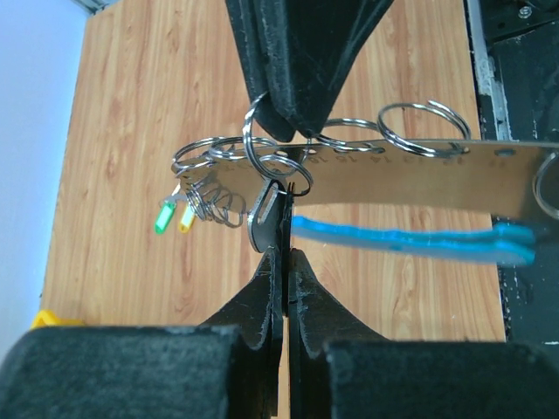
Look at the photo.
camera to the spot at pixel [414, 329] distance pls

13.3 inches.

Looking at this photo, what's the depth of the spot at pixel [493, 282]?

About 12.3 inches from the camera.

camera to the spot at pixel [49, 302] distance pls

25.4 inches, roughly.

Distance of the spot at pixel [449, 366] from the lens?

Looks like 1.3 inches.

How much extra depth does the spot at pixel [134, 291] have over the spot at pixel [491, 20]?

By about 7.2 inches.

What's the z-distance of the spot at pixel [106, 149] from the camera?

About 25.9 inches.

